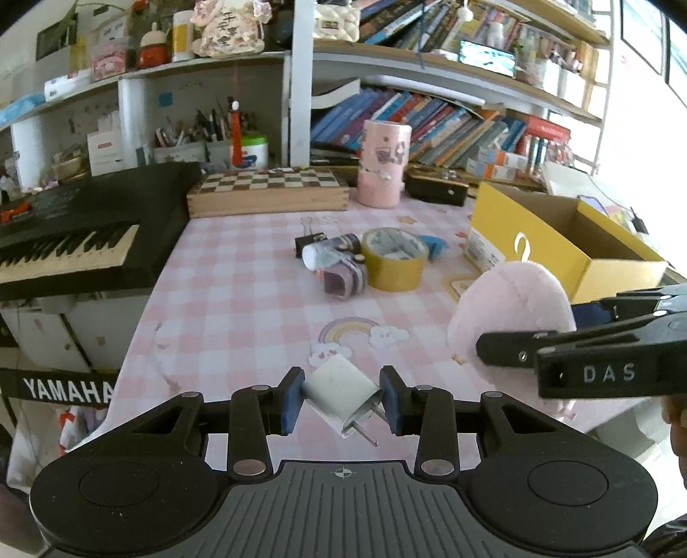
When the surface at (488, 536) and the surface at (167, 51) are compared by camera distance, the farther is the surface at (167, 51).
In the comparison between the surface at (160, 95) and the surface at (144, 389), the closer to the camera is the surface at (144, 389).
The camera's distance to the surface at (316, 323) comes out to 32.2 cm.
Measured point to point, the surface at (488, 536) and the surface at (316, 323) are 28.8 cm apart.
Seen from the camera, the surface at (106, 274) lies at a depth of 36.9 cm.
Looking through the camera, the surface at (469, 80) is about 65.6 cm away.
